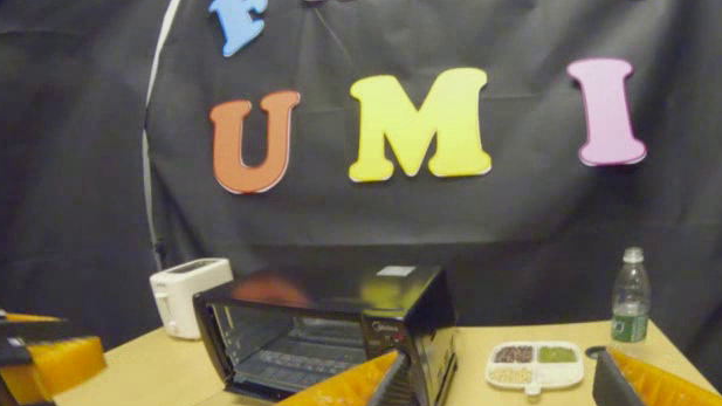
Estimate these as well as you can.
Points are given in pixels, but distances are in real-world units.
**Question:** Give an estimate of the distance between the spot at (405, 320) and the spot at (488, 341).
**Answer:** 37.1 cm

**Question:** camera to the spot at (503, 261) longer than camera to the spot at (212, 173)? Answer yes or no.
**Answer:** no

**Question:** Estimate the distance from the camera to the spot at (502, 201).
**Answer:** 82.3 cm

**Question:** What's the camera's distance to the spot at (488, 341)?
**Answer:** 67.3 cm

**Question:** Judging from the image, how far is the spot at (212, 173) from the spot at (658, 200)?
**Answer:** 126.5 cm

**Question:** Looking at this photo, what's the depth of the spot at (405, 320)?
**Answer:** 40.6 cm

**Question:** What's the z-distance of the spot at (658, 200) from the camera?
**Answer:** 67.1 cm

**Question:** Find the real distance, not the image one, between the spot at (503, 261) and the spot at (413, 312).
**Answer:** 48.1 cm

